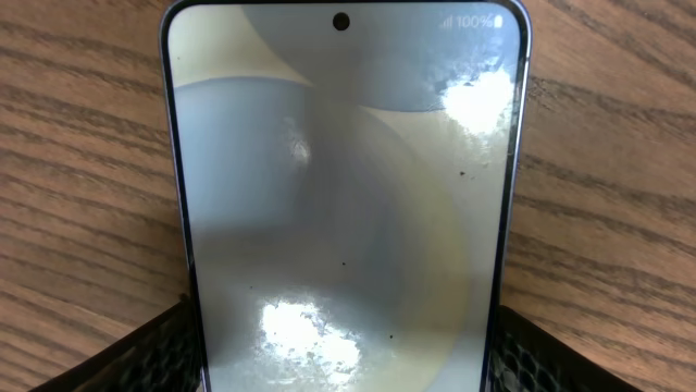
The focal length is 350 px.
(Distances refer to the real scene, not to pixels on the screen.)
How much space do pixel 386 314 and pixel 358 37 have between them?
0.063 meters

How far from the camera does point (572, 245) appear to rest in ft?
0.298

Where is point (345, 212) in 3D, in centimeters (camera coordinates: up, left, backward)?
(-0.4, 0.1, -8.0)

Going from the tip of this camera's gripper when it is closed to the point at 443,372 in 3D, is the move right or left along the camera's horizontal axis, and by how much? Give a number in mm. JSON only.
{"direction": "right", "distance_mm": 25}

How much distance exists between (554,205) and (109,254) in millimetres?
116

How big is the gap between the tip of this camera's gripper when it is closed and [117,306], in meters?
0.064

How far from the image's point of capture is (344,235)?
8.1cm

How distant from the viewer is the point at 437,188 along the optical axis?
79 millimetres

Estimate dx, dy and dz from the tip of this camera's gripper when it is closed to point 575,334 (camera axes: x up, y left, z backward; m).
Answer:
(-0.005, -0.064, -0.003)

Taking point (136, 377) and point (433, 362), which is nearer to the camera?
point (136, 377)

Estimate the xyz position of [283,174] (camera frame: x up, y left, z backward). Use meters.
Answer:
(0.005, 0.015, -0.079)

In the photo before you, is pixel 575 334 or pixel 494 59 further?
pixel 575 334

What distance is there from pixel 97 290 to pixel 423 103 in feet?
0.325

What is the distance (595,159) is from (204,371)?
0.375 ft

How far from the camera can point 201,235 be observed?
8.3cm

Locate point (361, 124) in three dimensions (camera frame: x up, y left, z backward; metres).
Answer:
(0.015, -0.003, -0.076)

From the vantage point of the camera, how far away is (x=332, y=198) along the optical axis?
80 millimetres

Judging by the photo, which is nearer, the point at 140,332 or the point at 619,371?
the point at 140,332

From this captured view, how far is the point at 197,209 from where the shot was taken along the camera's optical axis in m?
0.082

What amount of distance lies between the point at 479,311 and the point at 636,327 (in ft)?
0.164

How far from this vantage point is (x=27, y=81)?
0.271 feet

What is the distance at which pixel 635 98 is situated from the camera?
3.21 inches

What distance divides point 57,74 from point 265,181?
0.056 m

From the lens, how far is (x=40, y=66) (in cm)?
8.2
